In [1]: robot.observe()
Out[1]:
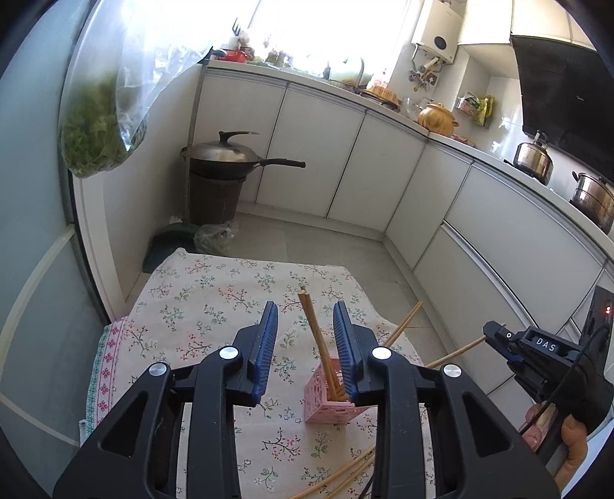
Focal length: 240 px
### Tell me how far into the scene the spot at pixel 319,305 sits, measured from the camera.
around 20.2 in

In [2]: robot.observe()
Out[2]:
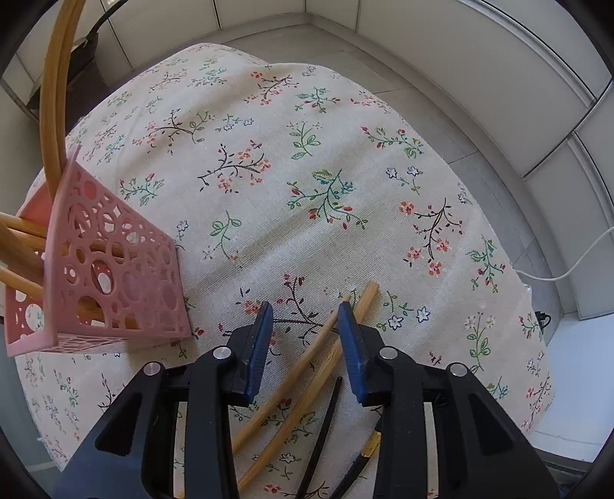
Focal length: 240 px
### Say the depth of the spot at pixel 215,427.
around 1.7 in

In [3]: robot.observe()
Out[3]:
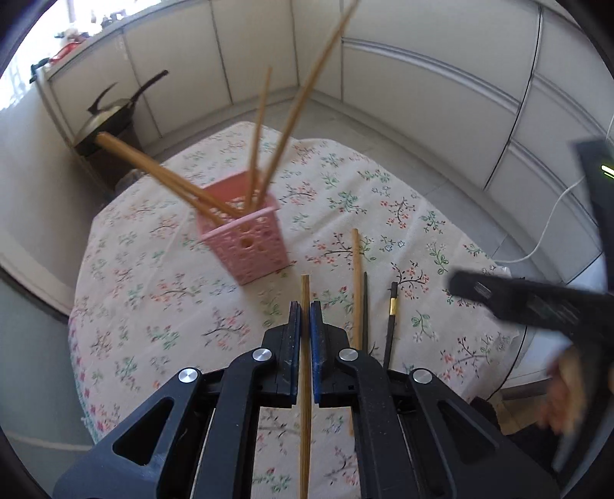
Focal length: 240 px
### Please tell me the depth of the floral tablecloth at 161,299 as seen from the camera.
around 10.6 in

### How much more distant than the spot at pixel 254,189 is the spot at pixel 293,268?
around 2.0 in

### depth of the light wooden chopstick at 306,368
around 5.1 in

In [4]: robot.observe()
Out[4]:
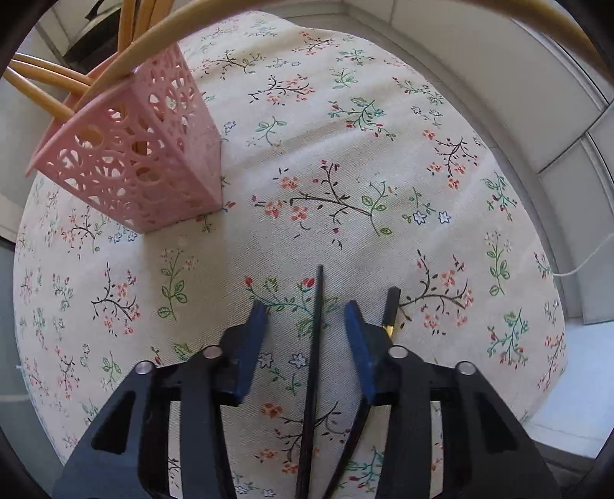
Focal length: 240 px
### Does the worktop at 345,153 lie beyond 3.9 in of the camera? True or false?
true

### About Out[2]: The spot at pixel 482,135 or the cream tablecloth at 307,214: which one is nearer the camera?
the cream tablecloth at 307,214

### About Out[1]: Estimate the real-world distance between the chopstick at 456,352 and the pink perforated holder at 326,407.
around 6.8 in

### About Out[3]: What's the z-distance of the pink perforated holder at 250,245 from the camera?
around 9.0 in

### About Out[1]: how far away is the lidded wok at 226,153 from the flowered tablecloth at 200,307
around 25.0 in

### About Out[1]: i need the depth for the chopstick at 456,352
around 8.4 in

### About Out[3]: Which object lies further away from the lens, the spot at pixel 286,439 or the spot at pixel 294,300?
the spot at pixel 294,300

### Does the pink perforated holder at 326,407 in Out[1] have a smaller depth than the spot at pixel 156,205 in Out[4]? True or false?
false

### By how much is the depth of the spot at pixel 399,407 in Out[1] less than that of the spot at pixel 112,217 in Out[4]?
2.2 in

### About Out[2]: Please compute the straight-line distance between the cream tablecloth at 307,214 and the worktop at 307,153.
around 2.0 in

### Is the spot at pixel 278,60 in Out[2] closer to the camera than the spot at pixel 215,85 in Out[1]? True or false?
true

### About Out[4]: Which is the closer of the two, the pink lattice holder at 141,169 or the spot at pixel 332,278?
the pink lattice holder at 141,169

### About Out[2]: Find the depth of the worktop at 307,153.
around 6.6 in

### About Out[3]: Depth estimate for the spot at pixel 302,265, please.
around 11.2 in

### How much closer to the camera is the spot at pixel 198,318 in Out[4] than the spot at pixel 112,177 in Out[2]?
1.5 in

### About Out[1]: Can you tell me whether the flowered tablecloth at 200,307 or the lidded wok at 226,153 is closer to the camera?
the flowered tablecloth

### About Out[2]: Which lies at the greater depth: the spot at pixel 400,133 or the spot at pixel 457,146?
the spot at pixel 457,146

